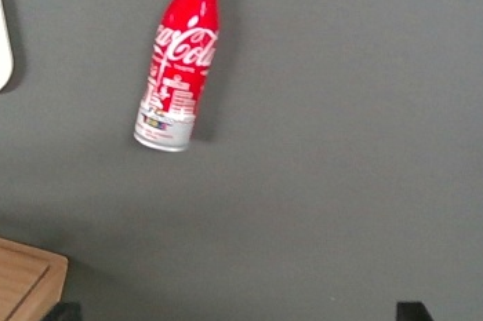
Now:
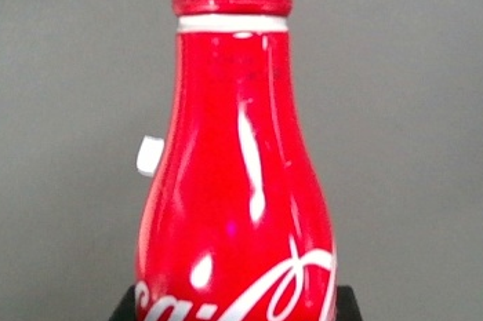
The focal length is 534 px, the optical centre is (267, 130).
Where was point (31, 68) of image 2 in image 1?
out of view
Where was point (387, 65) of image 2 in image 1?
[412, 43]
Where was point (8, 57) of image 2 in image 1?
out of view
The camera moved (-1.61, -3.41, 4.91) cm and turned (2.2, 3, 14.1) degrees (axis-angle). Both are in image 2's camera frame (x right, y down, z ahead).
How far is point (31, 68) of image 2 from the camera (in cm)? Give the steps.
In image 1: out of view, so can't triangulate
Estimated depth ≈ 43.0 cm
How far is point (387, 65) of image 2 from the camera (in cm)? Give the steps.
In image 1: (412, 43)
Lens distortion: small
Without the rotation = (412, 43) rotated by (-2.2, -3, -14.1) degrees = (359, 36)
Shift in y = 36 - 65 = -29 px
Pixels from centre = 36 - 130 = -94 px
Depth = (focal length · move down - pixels from centre · move ahead) / shift = (534 · (-3.41) - (-94) · 4.91) / (-29) = (-1820.94 - (-461.54)) / (-29) = -1359.4 / (-29) = 46.9 cm
